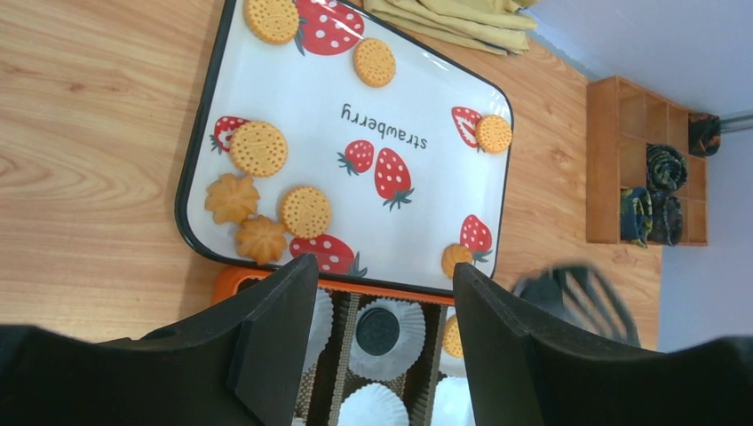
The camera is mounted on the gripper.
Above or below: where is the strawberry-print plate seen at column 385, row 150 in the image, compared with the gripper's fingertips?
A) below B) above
B
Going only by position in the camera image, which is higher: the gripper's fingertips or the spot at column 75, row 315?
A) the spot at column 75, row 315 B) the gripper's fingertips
B
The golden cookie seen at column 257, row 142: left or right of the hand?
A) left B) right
A
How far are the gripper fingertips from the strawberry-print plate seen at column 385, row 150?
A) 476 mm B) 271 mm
B
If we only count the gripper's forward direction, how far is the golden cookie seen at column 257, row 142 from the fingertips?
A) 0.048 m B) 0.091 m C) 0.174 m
C
